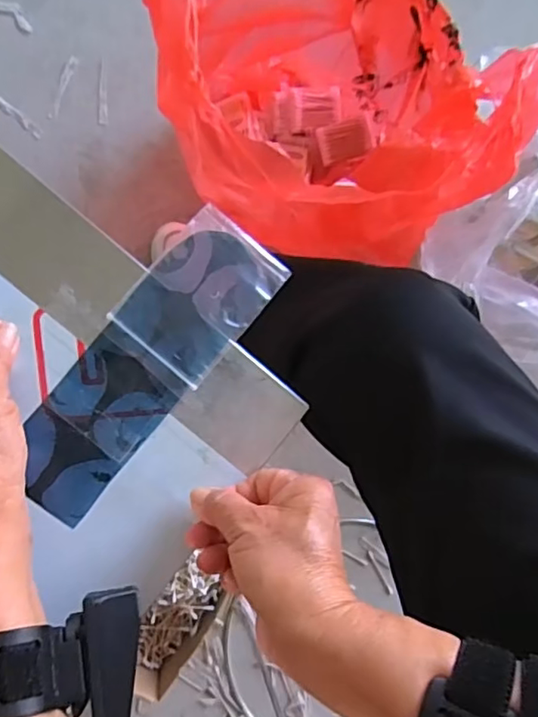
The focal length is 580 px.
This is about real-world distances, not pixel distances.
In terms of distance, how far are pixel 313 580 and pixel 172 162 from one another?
2.218 feet

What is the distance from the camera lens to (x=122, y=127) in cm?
79.4

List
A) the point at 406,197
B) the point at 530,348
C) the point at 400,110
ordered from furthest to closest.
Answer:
the point at 400,110
the point at 530,348
the point at 406,197

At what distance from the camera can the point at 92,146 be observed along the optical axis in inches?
31.07

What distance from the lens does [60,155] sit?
780 millimetres

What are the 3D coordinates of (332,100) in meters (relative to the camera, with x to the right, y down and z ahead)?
(0.085, -0.349, 0.809)

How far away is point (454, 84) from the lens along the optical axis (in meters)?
0.611

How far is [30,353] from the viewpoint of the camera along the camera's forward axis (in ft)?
1.072

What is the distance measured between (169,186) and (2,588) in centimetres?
65.3

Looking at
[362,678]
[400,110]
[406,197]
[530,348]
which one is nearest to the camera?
[362,678]

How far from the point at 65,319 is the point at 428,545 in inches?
9.85

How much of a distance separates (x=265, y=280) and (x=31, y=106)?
59.5 centimetres

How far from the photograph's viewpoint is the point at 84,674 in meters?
0.259

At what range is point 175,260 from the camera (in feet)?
1.127

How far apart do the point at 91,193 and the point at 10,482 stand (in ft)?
1.997

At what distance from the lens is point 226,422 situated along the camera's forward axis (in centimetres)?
34.7

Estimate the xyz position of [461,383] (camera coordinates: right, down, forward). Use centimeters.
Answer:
(10.7, 1.5, 32.8)

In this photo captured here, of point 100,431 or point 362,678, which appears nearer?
point 362,678

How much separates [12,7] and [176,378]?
0.705 metres

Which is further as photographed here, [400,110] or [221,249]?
[400,110]

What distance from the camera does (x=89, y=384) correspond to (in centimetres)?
33.2

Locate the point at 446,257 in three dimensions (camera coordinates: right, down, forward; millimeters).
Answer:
(201, -114, 674)

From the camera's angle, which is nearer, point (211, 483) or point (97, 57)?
point (211, 483)
